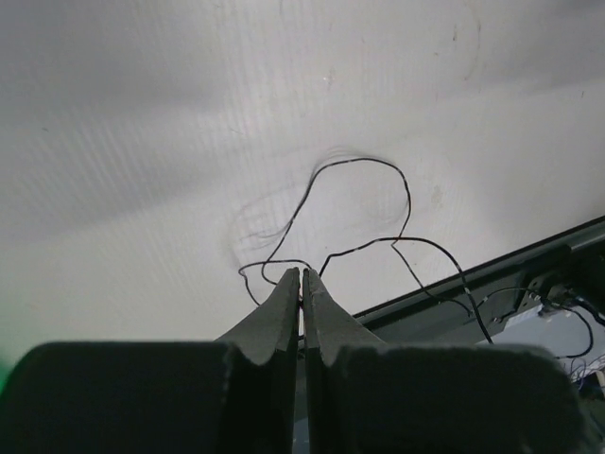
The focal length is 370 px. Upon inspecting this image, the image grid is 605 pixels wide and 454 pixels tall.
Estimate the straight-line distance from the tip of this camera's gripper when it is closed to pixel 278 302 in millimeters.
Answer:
46

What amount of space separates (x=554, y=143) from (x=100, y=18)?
0.33 m

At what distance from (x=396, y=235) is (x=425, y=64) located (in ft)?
0.44

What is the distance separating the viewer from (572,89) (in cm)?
26.9

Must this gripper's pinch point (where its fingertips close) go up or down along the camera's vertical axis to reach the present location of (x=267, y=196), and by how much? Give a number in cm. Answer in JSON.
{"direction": "up", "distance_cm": 4.0}

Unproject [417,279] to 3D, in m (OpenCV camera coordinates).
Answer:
(0.107, 0.044, 0.355)

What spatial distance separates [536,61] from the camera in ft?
0.79

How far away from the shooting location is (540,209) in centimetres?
35.5

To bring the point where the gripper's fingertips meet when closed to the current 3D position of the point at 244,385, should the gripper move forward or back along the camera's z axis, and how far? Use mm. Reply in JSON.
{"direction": "back", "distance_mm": 108}

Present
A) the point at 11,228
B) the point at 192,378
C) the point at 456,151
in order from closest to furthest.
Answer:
the point at 192,378 < the point at 11,228 < the point at 456,151

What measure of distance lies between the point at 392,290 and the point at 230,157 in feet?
0.70

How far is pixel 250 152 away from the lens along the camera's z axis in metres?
0.21

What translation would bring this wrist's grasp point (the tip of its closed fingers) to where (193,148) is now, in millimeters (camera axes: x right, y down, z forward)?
(-58, -62, 47)

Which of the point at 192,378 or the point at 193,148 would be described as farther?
the point at 193,148

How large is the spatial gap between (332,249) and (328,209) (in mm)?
39

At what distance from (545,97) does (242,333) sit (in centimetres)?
28.8

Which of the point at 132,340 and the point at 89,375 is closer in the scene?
the point at 89,375

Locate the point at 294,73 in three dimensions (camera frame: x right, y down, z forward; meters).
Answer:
(-0.006, -0.082, 0.190)

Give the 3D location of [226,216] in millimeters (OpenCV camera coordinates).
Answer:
(-49, -10, 230)

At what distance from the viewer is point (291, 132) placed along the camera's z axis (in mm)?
211

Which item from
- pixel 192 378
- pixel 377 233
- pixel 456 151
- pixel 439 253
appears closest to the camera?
pixel 192 378

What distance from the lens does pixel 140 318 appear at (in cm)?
25.7

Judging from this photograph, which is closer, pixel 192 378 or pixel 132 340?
pixel 192 378

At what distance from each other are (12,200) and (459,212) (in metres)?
0.30

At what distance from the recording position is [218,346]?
1.32 inches

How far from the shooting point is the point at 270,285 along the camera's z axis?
0.28m

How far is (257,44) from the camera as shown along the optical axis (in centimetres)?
17.6
